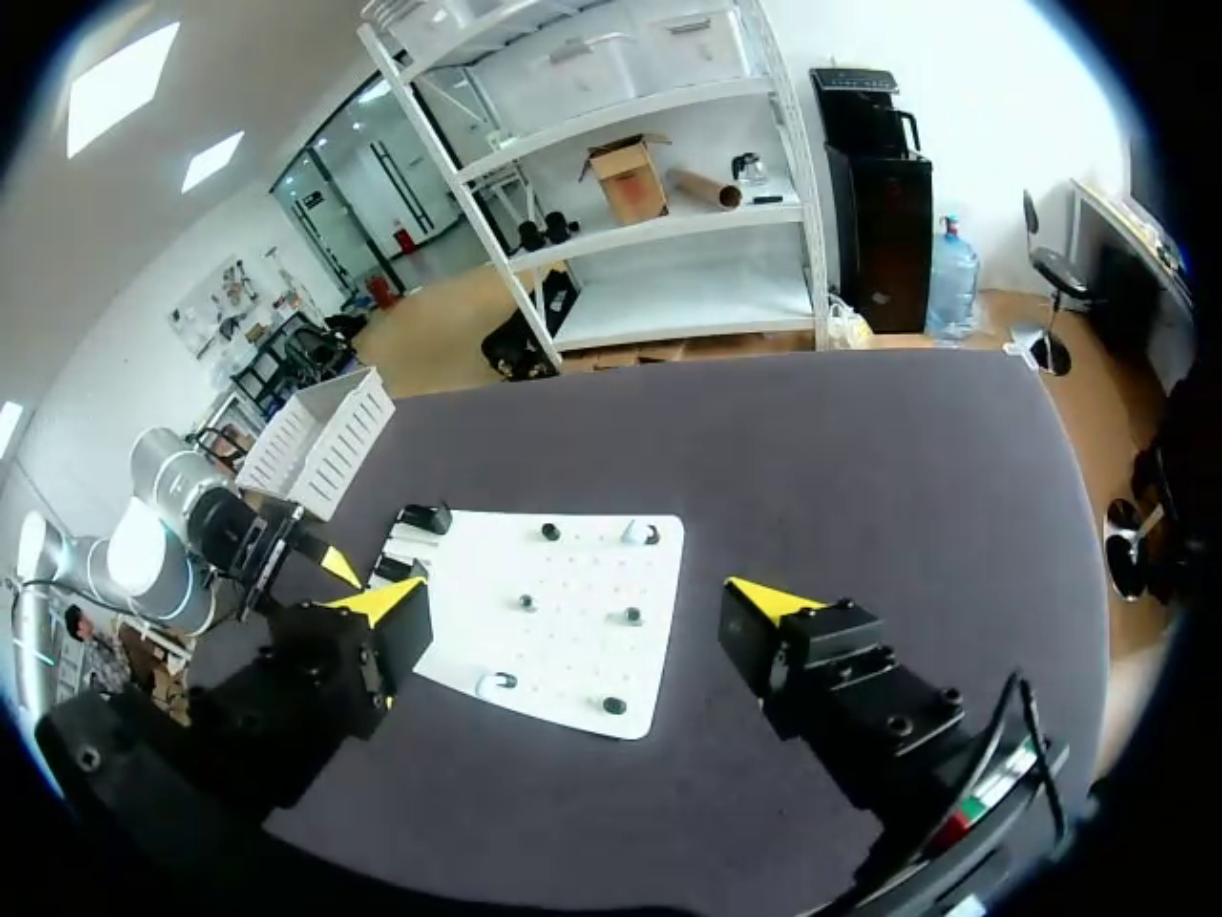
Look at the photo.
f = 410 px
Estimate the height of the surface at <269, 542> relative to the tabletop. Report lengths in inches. 4.6
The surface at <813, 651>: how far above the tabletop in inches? 7.1
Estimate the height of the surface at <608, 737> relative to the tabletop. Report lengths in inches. 0.0
